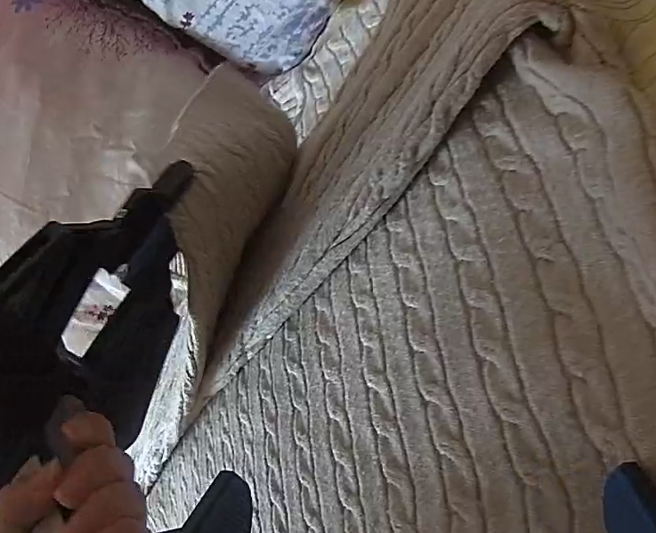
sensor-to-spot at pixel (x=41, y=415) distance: 20.3 cm
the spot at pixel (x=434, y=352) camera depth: 17.4 cm
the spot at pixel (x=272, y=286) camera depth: 27.8 cm
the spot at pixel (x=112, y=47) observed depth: 39.7 cm
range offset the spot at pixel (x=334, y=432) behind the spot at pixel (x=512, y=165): 4.1 cm
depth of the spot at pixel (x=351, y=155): 24.9 cm
